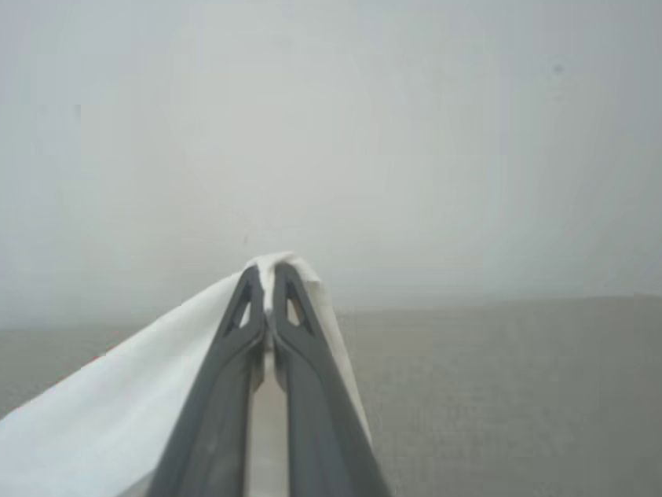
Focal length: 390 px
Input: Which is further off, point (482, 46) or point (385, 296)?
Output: point (385, 296)
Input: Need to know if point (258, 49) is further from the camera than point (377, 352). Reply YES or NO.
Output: YES
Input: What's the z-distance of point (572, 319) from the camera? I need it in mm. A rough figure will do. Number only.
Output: 369
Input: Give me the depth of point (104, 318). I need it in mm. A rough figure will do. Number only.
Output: 589
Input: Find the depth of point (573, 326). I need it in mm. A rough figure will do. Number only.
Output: 355
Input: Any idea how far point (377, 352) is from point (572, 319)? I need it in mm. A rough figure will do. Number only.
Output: 182
